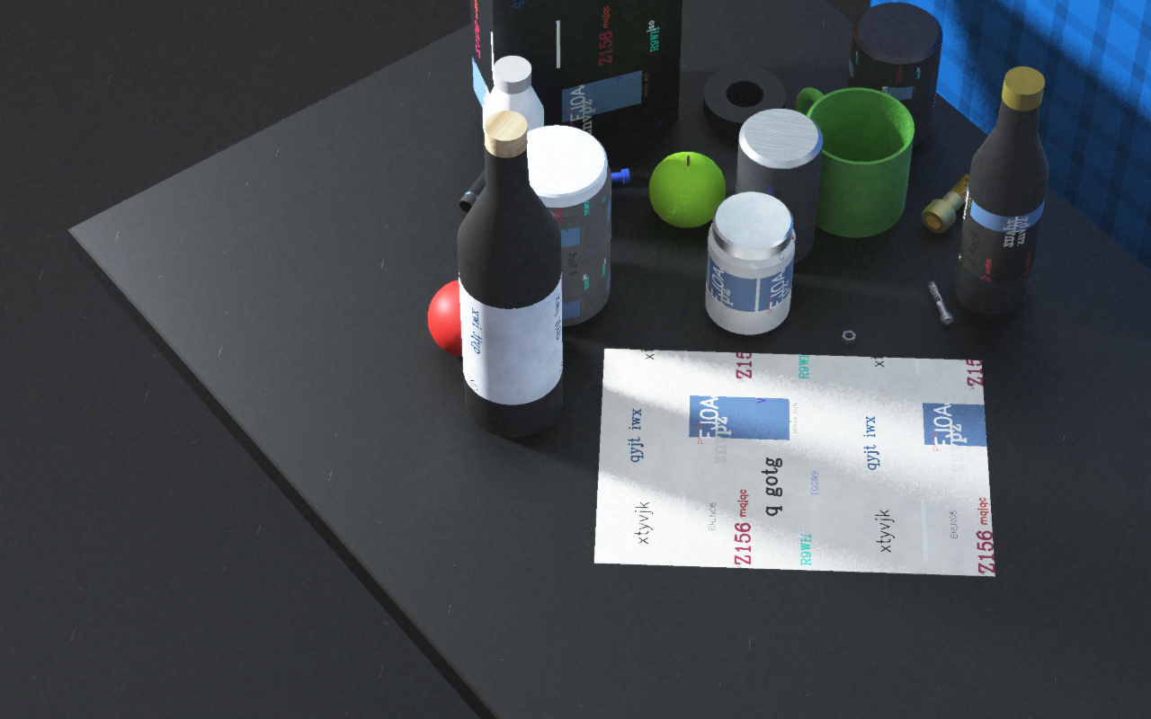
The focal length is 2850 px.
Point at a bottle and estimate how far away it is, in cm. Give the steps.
Location: (510, 293)
Edges: (458, 275), (561, 272)
Span in the image = √((561 − 458)² + (275 − 272)²) = 103 px
True span ≈ 7.5 cm
Depth = focal length × true span / span in the image = 2850 × 7.5 / 103 = 207.5 cm
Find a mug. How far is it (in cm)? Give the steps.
Location: (861, 138)
Edges: (853, 236), (855, 88)
Span in the image = √((855 − 853)² + (236 − 88)²) = 148 px
True span ≈ 12.1 cm
Depth = focal length × true span / span in the image = 2850 × 12.1 / 148 = 233.0 cm
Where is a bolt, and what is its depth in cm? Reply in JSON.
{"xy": [941, 307], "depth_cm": 227.3}
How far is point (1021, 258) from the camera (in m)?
2.231
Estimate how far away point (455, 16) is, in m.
3.767
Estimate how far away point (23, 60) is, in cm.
371.4
